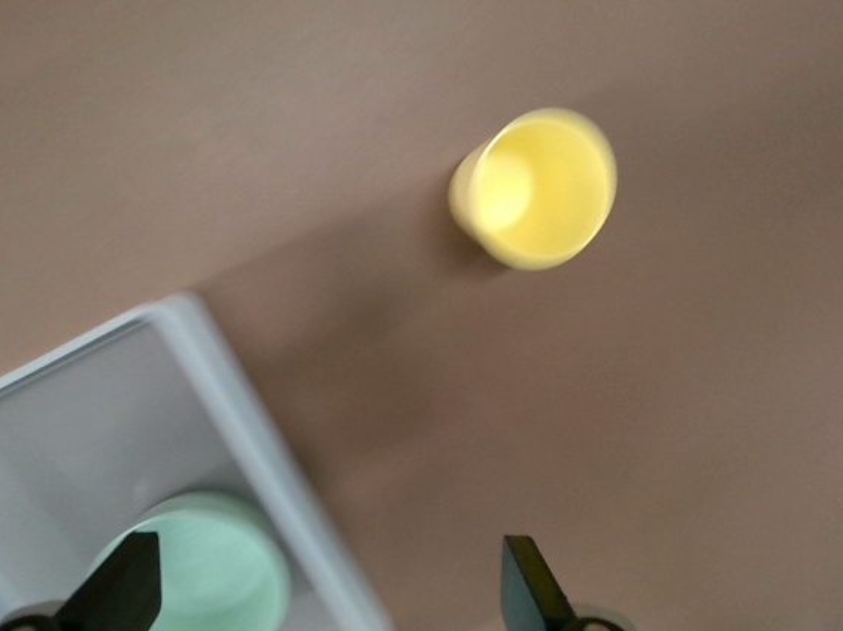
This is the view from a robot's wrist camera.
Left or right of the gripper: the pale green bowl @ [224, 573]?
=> Confirmed: left.
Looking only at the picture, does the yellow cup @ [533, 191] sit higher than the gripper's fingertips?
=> Yes.
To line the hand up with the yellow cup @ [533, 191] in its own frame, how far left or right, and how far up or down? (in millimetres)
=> Move 115 millimetres to the right and 130 millimetres up.
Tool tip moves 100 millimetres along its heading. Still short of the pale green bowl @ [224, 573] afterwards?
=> Yes.
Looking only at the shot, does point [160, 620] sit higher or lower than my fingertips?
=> Point [160, 620] is lower in the shot.
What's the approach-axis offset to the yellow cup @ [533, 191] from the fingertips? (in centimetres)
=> 22.2 centimetres ahead.
